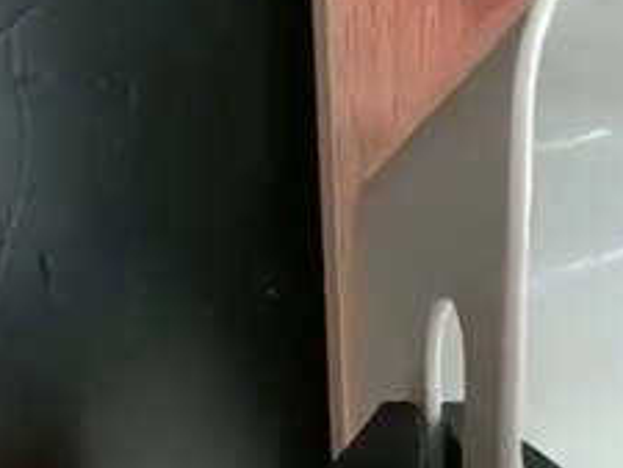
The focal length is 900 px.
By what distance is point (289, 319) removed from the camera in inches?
8.85

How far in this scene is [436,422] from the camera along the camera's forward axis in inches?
3.85

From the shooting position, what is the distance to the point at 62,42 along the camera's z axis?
21.1 cm

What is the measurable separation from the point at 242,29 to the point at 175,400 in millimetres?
91

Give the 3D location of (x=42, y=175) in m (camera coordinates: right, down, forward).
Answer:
(-0.061, -0.013, 0.210)

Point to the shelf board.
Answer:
(391, 56)

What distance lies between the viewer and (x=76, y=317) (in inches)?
8.40

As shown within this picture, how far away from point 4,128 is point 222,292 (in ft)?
0.203

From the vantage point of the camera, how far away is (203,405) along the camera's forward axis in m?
0.220

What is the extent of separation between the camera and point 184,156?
0.218m

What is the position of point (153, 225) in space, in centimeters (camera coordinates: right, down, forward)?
(-3.7, -0.2, 21.7)

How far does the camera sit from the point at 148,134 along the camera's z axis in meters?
0.216

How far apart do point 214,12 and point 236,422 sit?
99 mm

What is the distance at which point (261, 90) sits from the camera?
223 millimetres
